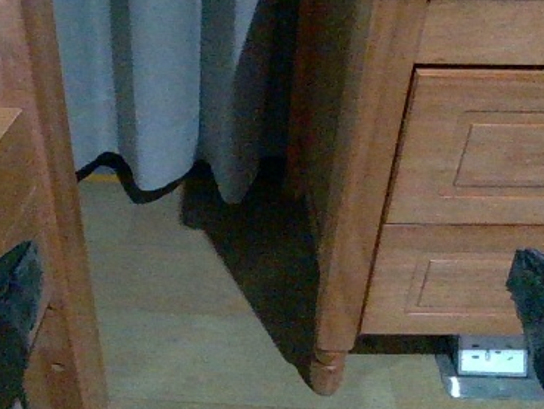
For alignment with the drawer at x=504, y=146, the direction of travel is right.
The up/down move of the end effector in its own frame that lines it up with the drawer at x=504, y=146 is 15.4 cm down.
